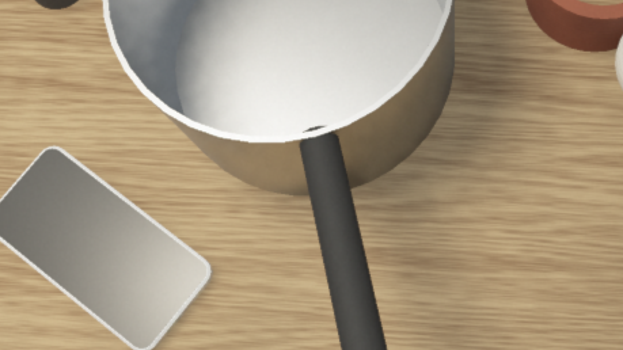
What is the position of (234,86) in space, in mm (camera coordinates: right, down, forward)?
(-51, -60, 627)

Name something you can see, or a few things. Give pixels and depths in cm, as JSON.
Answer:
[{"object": "phone", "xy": [99, 248], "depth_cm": 60.4}]

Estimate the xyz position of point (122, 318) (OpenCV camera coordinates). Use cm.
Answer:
(-11.9, 9.1, 58.8)

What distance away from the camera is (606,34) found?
57.0 centimetres

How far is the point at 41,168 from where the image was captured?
62.8cm

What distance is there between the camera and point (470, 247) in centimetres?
57.0

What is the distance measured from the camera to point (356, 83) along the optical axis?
0.613 metres

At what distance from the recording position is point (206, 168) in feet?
2.025

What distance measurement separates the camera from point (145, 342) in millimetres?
580

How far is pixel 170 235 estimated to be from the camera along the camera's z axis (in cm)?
59.9

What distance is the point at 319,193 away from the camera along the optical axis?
47.2cm

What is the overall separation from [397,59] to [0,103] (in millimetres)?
276
